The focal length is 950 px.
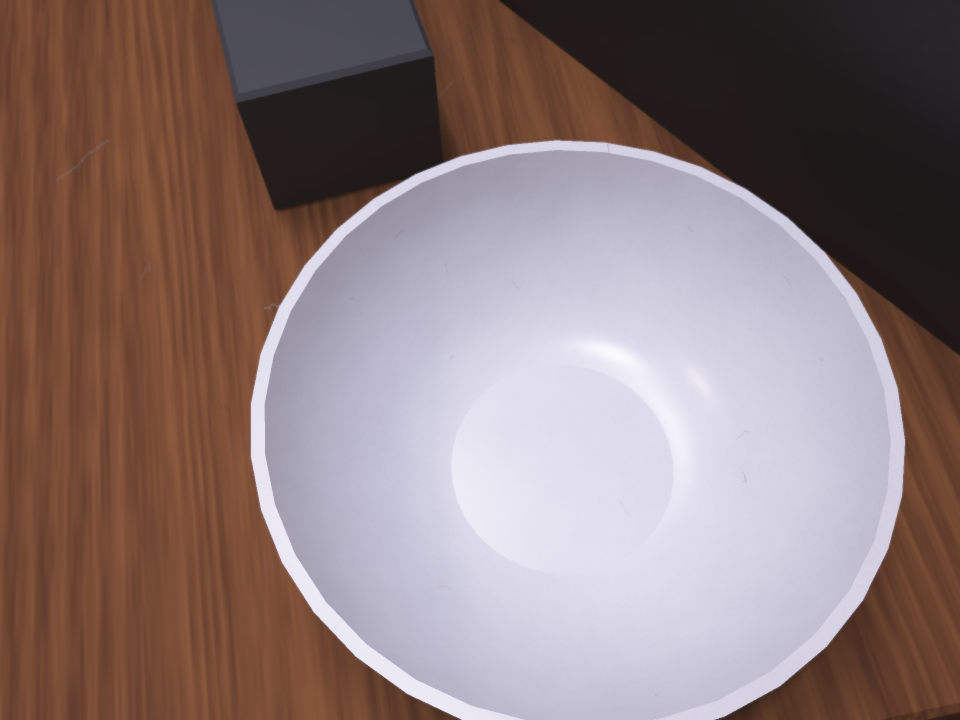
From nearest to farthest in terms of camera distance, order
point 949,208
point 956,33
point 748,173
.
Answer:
point 956,33 < point 949,208 < point 748,173

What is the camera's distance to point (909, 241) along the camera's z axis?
0.821ft

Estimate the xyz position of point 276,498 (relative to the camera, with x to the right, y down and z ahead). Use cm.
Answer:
(-4.3, 2.9, 20.1)

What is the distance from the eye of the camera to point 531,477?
24.5cm

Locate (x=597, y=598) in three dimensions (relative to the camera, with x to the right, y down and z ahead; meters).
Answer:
(0.029, 0.058, 0.230)

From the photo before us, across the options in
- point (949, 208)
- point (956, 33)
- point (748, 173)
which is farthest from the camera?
point (748, 173)

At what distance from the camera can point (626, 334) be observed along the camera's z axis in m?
0.260

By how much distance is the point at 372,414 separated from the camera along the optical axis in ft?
0.795

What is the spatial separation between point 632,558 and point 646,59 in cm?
14.9

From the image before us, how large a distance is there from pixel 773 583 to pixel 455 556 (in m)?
0.076

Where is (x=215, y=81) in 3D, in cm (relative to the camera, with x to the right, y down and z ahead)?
(-8.7, -9.2, 31.3)

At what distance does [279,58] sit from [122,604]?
0.146 meters

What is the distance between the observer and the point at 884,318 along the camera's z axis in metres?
0.269

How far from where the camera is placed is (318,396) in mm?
229

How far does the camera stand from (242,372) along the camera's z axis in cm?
26.5

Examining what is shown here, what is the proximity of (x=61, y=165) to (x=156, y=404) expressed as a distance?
93mm

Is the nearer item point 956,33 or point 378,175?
point 956,33

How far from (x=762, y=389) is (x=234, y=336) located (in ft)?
0.477

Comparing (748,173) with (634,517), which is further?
(748,173)

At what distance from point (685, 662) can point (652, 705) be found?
0.018m

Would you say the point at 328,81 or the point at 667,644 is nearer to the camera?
the point at 667,644

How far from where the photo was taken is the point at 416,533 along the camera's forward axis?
23.5 centimetres

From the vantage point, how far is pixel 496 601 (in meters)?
0.229
